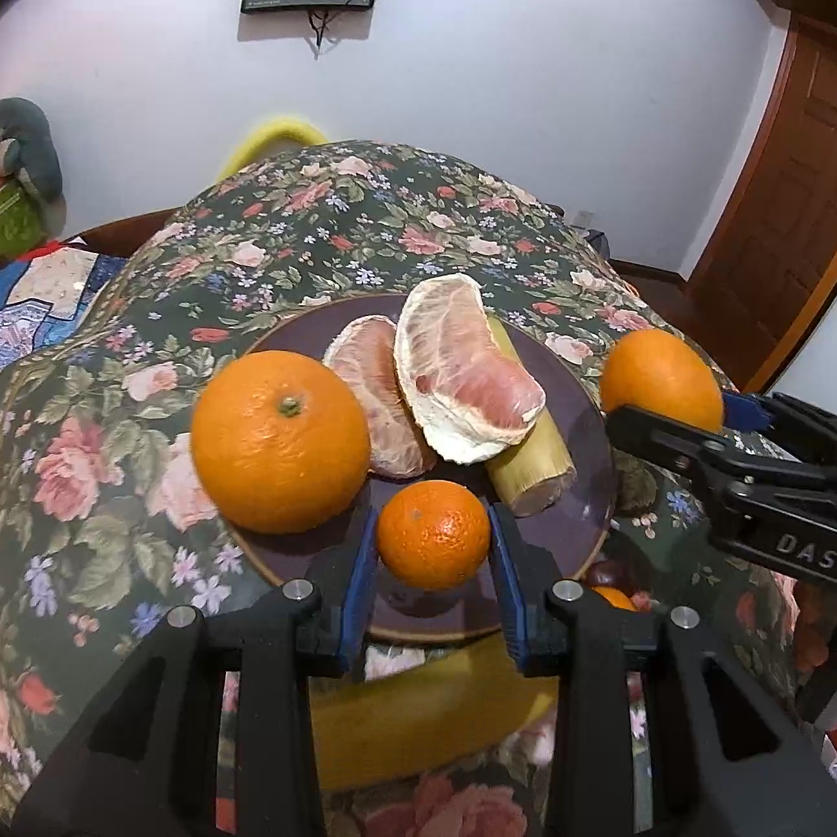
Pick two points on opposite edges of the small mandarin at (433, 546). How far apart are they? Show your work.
Physical span ≈ 3.2 cm
Edge pixels: (433, 480), (433, 592)
Span in pixels = 592 − 480 = 112 px
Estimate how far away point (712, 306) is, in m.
1.707
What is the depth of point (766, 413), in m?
0.142
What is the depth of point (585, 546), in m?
0.156
